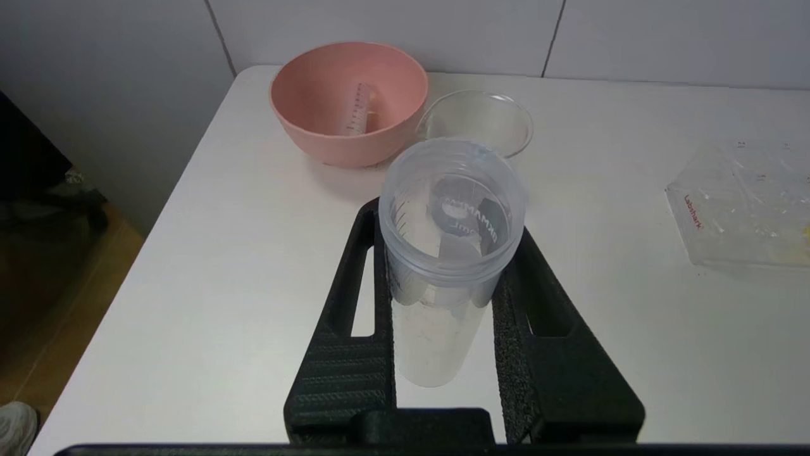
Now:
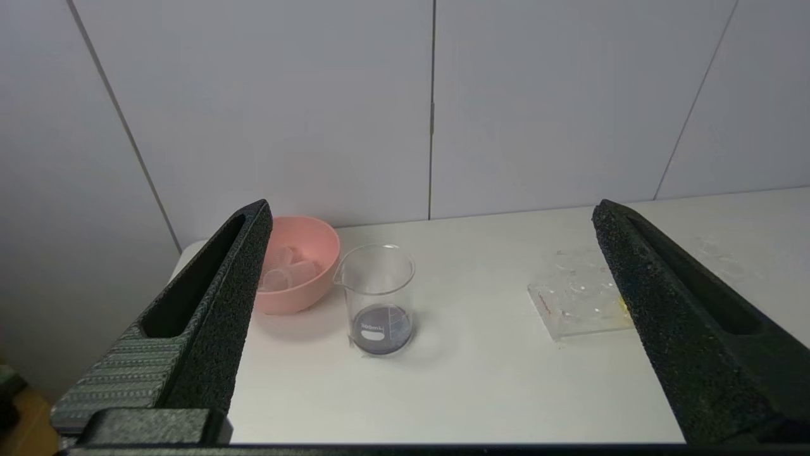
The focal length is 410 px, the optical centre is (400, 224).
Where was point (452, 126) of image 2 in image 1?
out of view
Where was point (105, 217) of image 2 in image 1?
[150, 18]
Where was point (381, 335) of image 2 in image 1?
[464, 214]
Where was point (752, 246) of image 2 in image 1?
out of view
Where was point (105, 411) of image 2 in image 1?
on the gripper
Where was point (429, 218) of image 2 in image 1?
[542, 75]
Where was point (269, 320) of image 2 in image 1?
[327, 171]
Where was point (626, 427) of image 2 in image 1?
[784, 397]
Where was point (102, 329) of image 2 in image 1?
[161, 154]
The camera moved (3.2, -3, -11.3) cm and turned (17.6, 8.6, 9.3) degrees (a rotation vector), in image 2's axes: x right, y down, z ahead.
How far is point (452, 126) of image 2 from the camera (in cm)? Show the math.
In image 1: out of view, so can't triangulate
Estimated depth ≈ 58.0 cm
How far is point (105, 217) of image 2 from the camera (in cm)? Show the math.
In image 1: (150, 18)
Lens distortion: small
Corrected for the turn = (150, 18) rotated by (-17.6, -8.6, -9.3) degrees = (63, 192)
Disparity in x = 63 − 105 = -42 px
Pixels from centre = 63 − 400 = -337 px
Depth = (focal length × move right − pixels from centre × move ahead) / disparity = (410 × 3.2 − (-337) × (-11.3)) / (-42) = (1312 − 3808.1) / (-42) = -2496.1 / (-42) = 59.4 cm
